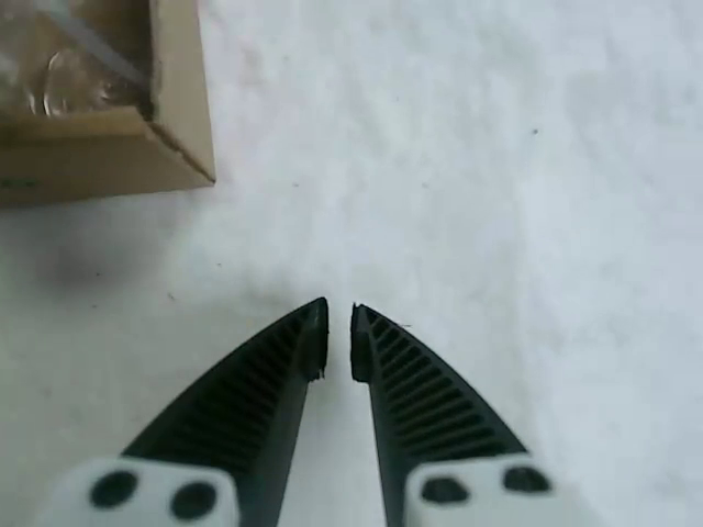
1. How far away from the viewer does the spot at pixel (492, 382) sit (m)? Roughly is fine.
0.15
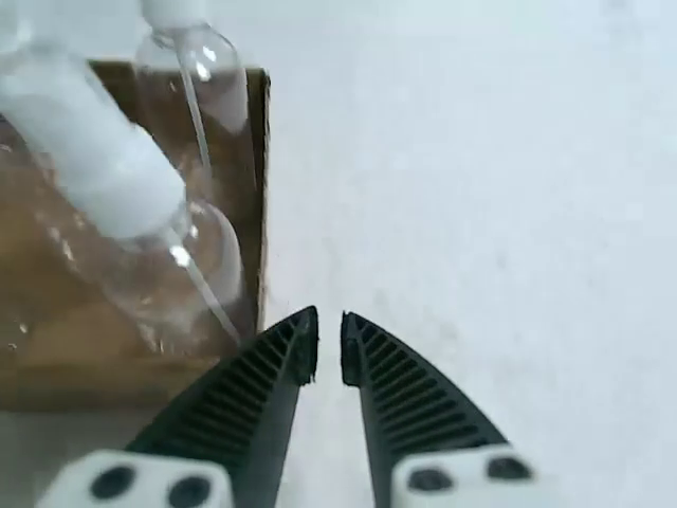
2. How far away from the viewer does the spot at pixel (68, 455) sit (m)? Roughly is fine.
0.21
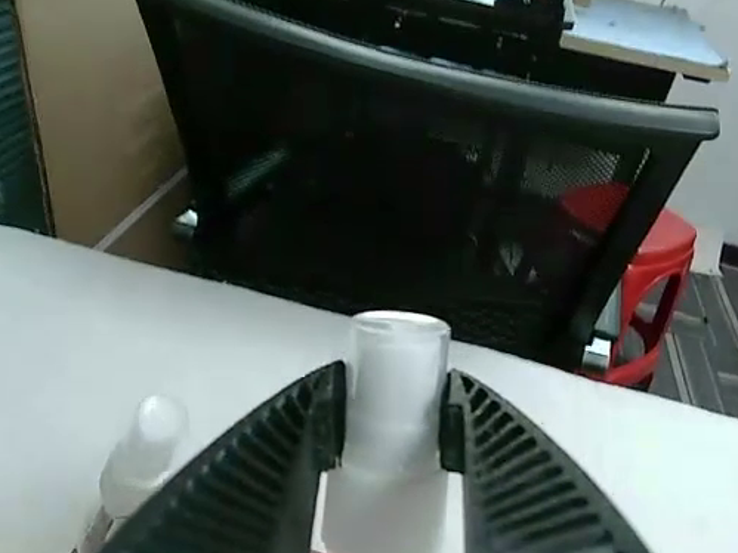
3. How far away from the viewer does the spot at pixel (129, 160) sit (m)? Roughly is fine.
1.24
